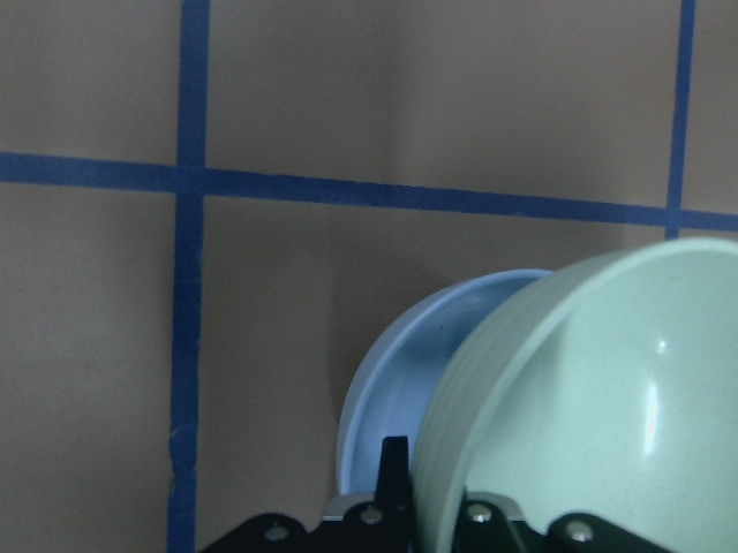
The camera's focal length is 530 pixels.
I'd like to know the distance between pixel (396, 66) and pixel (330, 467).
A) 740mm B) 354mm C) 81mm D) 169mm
D
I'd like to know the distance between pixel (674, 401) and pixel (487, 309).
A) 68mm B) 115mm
A
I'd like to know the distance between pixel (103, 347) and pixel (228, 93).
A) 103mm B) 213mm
A
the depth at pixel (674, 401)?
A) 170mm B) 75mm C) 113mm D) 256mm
A
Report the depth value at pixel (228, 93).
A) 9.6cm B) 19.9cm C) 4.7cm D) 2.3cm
B
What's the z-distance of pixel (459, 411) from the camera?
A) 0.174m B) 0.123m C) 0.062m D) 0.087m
B
